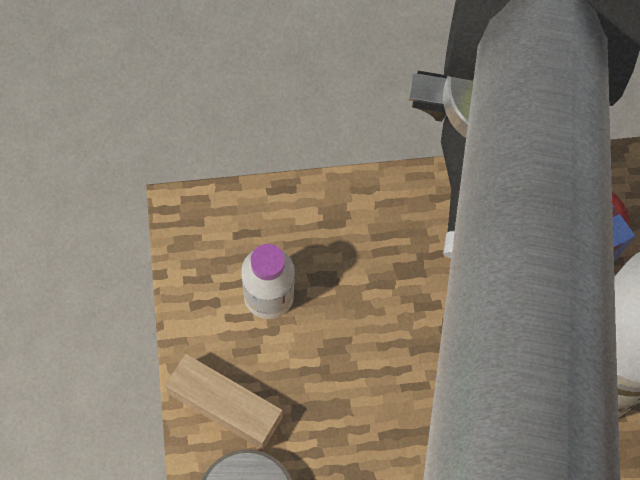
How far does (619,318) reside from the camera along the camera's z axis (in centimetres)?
80.1

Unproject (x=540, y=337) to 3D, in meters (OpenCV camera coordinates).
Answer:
(0.088, 0.039, 0.429)

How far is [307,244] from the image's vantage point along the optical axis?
1.060 m

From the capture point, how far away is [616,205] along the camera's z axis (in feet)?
3.324

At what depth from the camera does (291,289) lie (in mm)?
991

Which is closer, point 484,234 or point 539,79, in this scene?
point 484,234

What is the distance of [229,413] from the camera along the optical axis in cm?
96.2

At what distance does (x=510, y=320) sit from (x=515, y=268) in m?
0.030

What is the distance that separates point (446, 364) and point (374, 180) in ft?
2.131

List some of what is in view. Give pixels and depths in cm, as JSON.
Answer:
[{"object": "block", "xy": [224, 401], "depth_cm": 96.6}]

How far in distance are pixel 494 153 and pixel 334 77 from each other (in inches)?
62.98

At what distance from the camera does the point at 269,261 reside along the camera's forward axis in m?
0.948

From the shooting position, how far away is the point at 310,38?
83.87 inches

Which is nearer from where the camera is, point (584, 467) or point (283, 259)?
point (584, 467)

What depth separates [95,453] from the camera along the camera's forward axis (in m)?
1.818

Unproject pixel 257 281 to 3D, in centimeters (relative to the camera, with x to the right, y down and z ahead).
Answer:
(-5.6, 3.7, 95.9)

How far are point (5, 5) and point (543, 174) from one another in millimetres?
1840

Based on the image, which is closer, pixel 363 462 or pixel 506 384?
pixel 506 384
